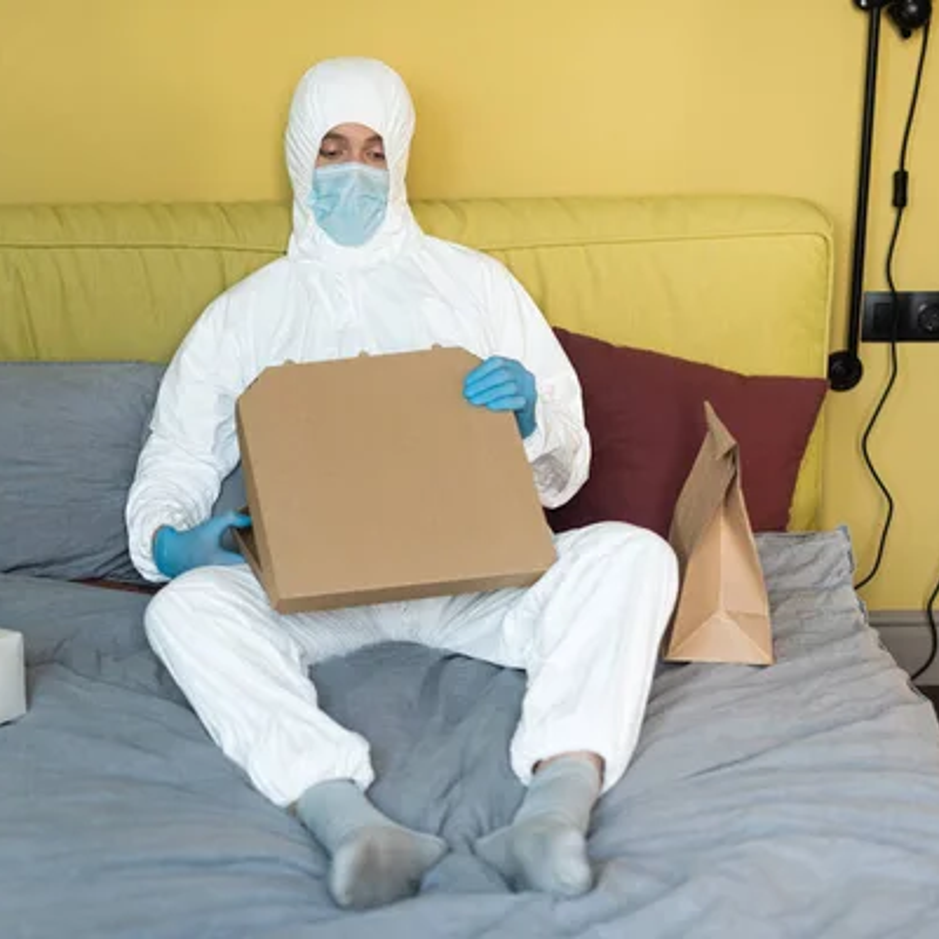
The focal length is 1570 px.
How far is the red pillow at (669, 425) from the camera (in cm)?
222.3
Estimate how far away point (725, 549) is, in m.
1.856
